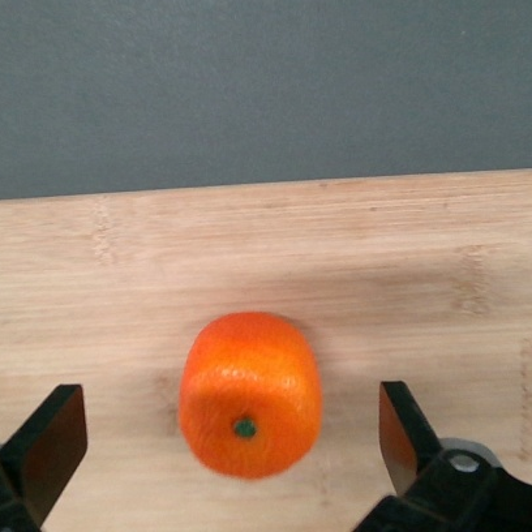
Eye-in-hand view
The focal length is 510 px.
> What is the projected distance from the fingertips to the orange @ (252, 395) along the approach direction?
Approx. 42 millimetres.
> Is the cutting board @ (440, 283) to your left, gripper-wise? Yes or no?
No.
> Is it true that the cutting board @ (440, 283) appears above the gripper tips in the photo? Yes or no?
Yes.
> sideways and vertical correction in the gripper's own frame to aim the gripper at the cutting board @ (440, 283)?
The gripper should go 97 millimetres right and 25 millimetres up.
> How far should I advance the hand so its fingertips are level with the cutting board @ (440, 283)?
That'd be 91 millimetres.
